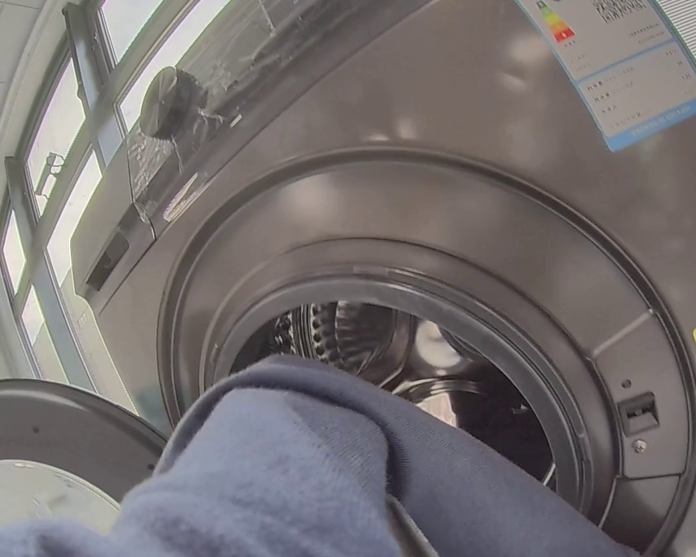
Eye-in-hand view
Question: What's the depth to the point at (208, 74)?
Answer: 0.216 meters

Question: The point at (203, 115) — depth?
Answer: 0.221 meters

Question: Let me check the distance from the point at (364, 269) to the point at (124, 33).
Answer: 1.975 meters

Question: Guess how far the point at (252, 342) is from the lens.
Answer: 0.271 meters

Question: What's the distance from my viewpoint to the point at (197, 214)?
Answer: 0.250 meters

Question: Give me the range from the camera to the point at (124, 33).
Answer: 1.291 meters

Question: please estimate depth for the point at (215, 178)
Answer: 0.233 meters

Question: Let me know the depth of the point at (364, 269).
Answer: 0.203 meters

